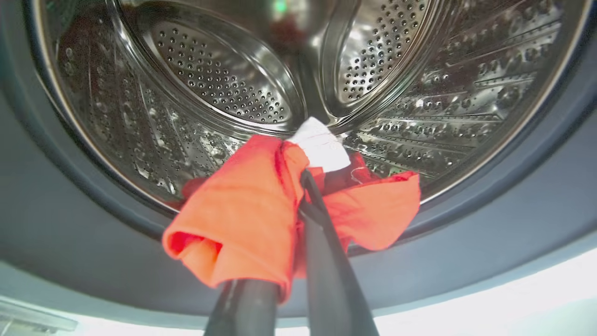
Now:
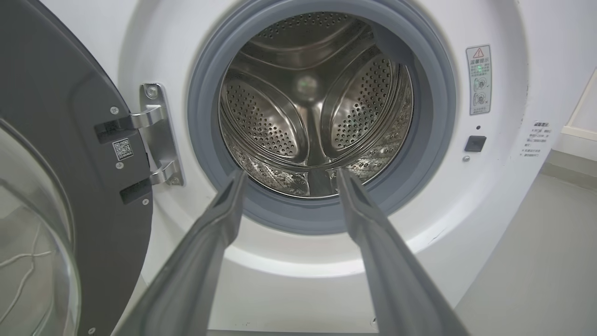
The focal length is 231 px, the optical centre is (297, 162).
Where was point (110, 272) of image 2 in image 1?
out of view
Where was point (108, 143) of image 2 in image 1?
out of view
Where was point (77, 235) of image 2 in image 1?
out of view
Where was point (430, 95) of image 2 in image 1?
out of view
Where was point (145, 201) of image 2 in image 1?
out of view
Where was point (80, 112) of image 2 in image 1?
out of view
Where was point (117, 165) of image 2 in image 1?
out of view
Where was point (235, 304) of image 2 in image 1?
out of view
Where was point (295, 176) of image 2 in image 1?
hidden
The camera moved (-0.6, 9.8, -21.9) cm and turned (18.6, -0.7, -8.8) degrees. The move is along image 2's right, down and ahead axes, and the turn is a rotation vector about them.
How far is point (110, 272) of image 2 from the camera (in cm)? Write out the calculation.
Same point in image 1: out of view, so can't triangulate
Depth ≈ 25.7 cm
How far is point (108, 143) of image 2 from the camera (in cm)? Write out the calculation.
Same point in image 1: out of view, so can't triangulate
Depth ≈ 22.9 cm
